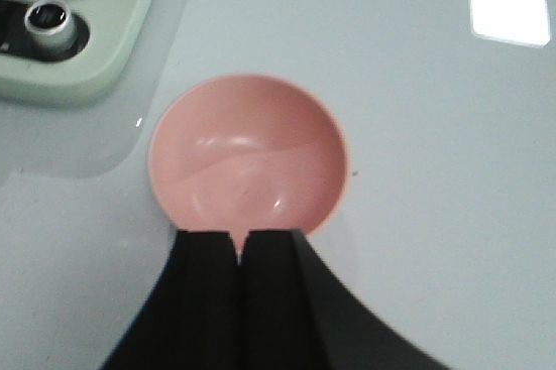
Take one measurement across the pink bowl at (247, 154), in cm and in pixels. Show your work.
Real span ~ 13.1 cm
Opposite edges: (151, 182), (342, 136)
Span in the image = sqrt((342 - 151)**2 + (182 - 136)**2) = 196 px
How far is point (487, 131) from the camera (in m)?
0.422
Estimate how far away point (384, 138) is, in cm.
41.2
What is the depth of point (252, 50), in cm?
45.4
